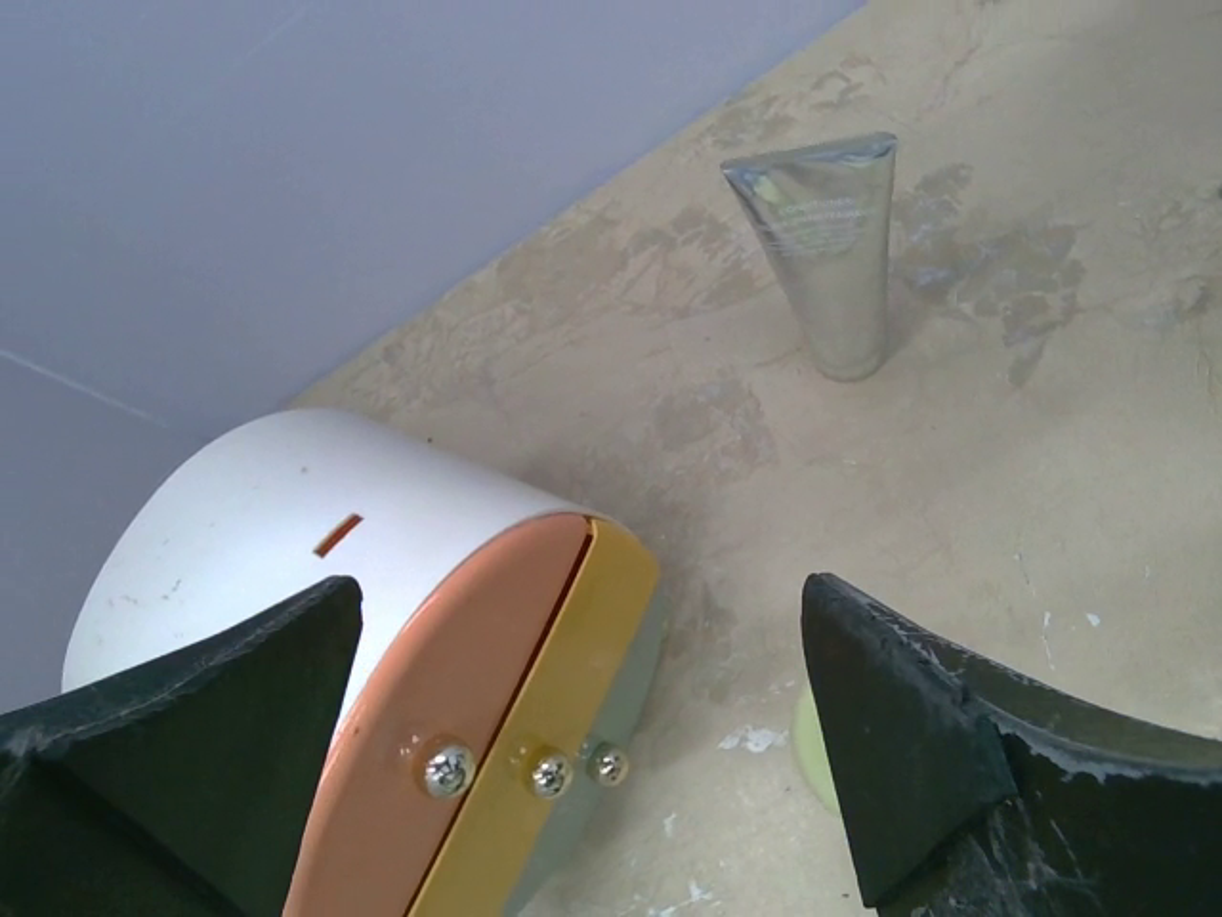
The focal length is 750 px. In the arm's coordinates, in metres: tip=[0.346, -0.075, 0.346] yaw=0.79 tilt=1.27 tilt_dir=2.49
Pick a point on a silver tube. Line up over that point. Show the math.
Silver tube: at (816, 201)
Where the gripper would land: (817, 717)
Error right in the image ~ 0.048 m
Error up in the image ~ 0.214 m
Image right, in the arm's axes = (cos(yaw), sin(yaw)) = (cos(0.79), sin(0.79)) = (0.704, 0.710)
Image up, in the arm's axes = (-sin(yaw), cos(yaw)) = (-0.710, 0.704)
Move = error right * image right + error up * image up = 0.048 * (0.704, 0.710) + 0.214 * (-0.710, 0.704) = (-0.118, 0.185) m
Target = tip + move = (0.346, -0.075) + (-0.118, 0.185) = (0.228, 0.110) m
Length of the move = sqrt((-0.118)**2 + 0.185**2) = 0.219 m
Lined up to begin with (within 0.02 m)? 0.219 >= 0.02, so no
